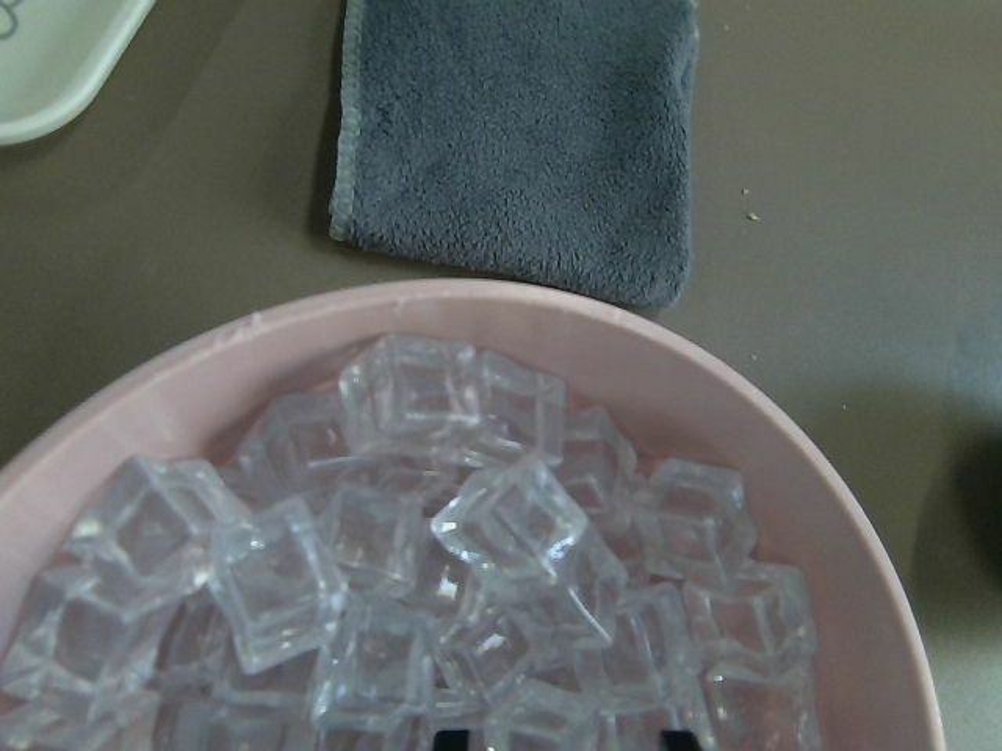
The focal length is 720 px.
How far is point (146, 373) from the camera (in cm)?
11.5
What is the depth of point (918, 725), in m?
0.159
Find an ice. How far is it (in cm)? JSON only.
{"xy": [276, 582], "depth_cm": 14.6}
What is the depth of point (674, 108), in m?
0.256
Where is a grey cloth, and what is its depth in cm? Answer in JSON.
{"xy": [512, 144], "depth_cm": 24.2}
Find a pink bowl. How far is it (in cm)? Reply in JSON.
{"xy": [677, 399], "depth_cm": 16.5}
